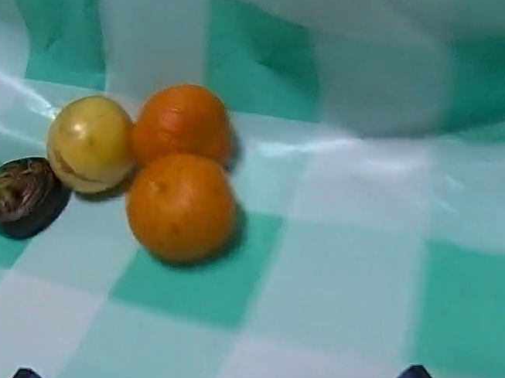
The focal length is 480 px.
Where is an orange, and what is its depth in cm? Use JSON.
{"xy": [179, 203], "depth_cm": 16.7}
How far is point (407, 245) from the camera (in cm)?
17.2
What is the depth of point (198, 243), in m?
0.171
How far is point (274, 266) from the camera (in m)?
0.178
